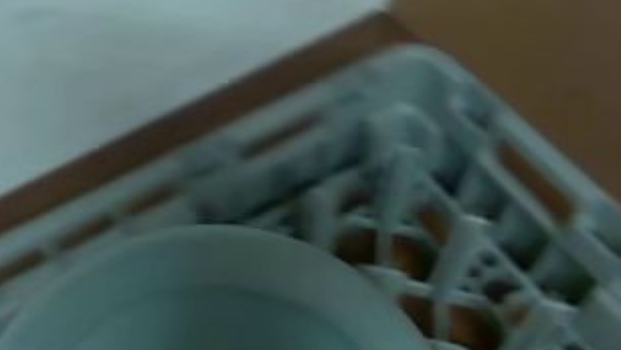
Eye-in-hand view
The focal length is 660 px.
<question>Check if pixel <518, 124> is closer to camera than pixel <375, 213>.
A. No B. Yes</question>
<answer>B. Yes</answer>
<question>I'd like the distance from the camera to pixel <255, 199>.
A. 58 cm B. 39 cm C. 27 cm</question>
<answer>B. 39 cm</answer>
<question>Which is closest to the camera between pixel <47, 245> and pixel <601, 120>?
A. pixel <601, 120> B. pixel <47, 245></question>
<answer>B. pixel <47, 245></answer>
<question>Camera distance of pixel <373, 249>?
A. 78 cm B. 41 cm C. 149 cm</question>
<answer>B. 41 cm</answer>
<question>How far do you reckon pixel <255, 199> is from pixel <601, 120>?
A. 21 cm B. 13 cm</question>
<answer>A. 21 cm</answer>
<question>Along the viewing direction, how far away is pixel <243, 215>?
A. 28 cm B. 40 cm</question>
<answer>B. 40 cm</answer>
